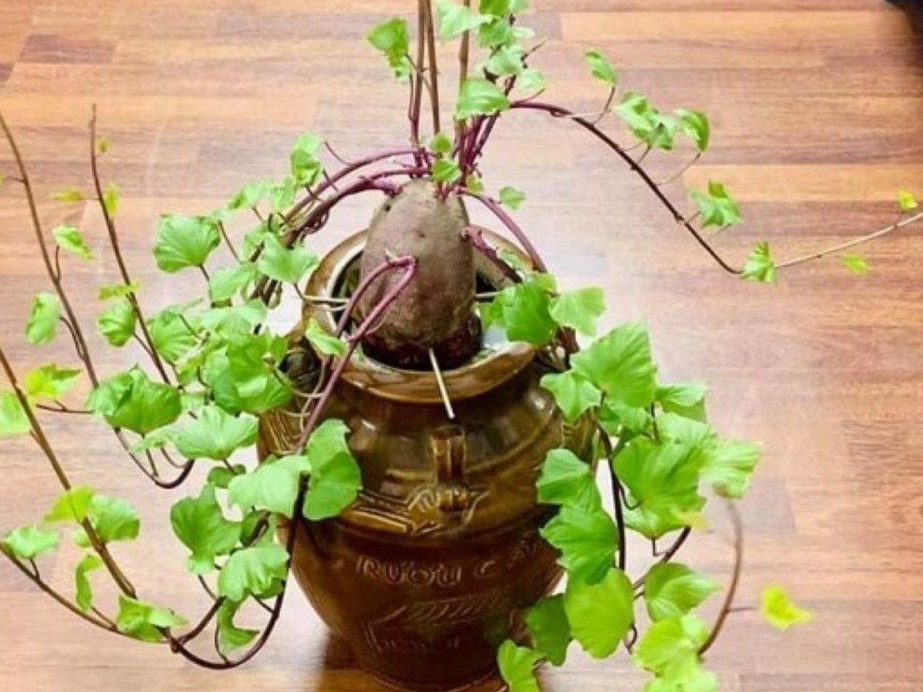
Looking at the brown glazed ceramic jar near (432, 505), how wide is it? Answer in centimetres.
19.4 cm
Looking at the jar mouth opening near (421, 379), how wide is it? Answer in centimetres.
15.1 cm
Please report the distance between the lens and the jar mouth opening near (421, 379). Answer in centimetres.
130.1 cm
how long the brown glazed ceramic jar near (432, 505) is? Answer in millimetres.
307 mm
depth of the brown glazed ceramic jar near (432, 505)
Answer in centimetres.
130.7 cm
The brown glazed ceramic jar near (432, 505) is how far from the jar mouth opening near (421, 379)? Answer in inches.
3.3 in
